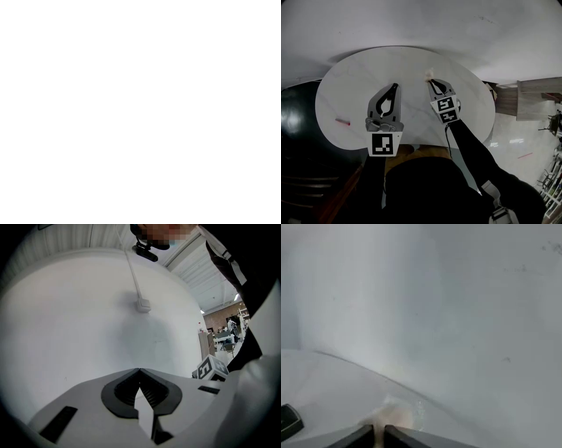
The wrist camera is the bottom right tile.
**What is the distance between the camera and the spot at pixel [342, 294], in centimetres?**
40.9 cm

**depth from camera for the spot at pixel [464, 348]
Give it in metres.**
0.273 m

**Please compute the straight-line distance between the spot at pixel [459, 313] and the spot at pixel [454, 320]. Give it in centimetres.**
1.6 cm

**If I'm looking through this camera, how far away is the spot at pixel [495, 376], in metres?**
0.252 m

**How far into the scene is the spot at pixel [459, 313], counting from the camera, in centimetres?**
26.8 cm

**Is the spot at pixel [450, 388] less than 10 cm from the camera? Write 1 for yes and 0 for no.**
0

